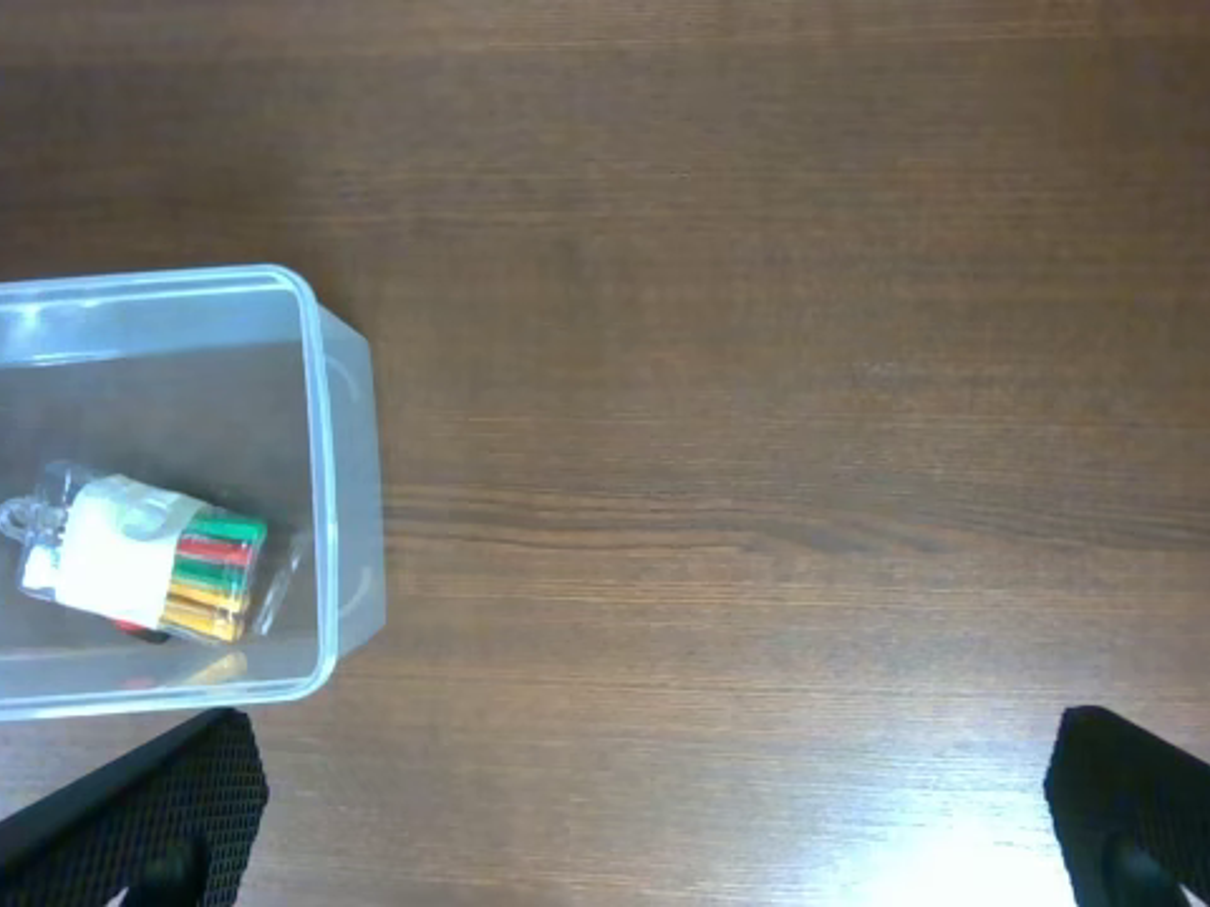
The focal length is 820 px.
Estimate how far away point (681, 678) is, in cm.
43.2
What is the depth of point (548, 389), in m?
0.443
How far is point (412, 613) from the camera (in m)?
0.440
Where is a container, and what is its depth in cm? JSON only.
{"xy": [177, 379], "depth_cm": 45.1}
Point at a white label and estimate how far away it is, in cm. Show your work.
Position in the image: (127, 515)
Edges: (103, 614), (143, 484)
Span in pixels = sqrt((143 - 103)^2 + (614 - 484)^2) = 136 px
Real span ≈ 6.6 cm
Distance = focal length * real span / span in pixels = 820 * 6.6 / 136 = 39.8 cm
